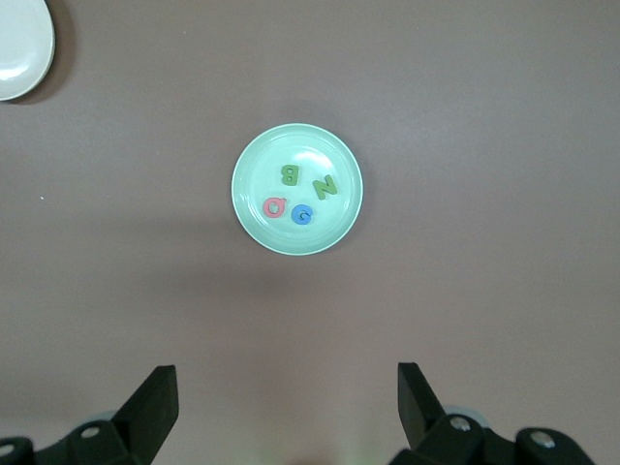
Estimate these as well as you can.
Question: How far is the cream-beige plate @ <19, 48> from the red round letter @ <275, 206>? Answer in mm.
Answer: ~451 millimeters

Question: How far away from the viewer does the red round letter @ <275, 206> sit? Answer in mm.
Answer: ~590 millimeters

Question: camera to the spot at <135, 228> distance pls
Answer in mm.
Answer: ~611 millimeters

Question: Distance of the spot at <182, 410> relative to the pale green plate @ <296, 189>? Answer in mm.
Answer: ~442 millimeters

Question: distance from the spot at <135, 228> to the spot at <240, 262>? Answer in mm.
Answer: ~182 millimeters

